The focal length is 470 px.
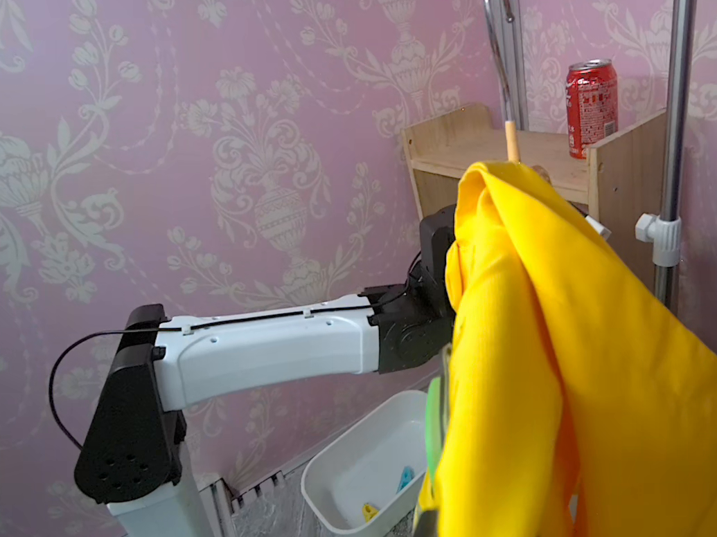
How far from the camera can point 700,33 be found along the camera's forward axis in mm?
520

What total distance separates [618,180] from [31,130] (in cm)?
70.2

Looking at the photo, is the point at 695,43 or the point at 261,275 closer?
the point at 695,43

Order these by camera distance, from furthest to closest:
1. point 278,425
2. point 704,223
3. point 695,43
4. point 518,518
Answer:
point 278,425 → point 704,223 → point 695,43 → point 518,518

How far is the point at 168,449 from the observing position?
431 millimetres

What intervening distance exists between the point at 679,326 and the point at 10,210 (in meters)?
0.76

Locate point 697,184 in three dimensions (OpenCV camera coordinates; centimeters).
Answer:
(49.6, -11.6, 59.2)

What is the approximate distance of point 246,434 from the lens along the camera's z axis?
907 millimetres

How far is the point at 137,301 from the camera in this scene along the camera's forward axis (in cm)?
76.6

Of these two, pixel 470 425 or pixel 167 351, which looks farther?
pixel 167 351

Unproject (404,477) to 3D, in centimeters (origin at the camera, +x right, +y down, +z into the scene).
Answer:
(8.3, 32.2, 77.2)

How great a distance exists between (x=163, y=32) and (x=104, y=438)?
48.1 cm

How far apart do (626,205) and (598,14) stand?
1.070ft

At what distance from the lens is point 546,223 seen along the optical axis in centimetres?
11.2

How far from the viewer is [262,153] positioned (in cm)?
76.1

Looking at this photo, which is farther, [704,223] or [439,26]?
[439,26]

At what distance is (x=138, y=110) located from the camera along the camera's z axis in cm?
69.0

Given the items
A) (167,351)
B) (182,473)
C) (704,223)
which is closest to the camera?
(167,351)

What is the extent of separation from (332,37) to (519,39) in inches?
13.85

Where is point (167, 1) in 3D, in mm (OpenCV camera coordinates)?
(-227, -314, 661)

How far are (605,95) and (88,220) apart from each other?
0.69 meters

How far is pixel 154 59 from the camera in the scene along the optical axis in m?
0.68

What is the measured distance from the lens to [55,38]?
2.093 feet
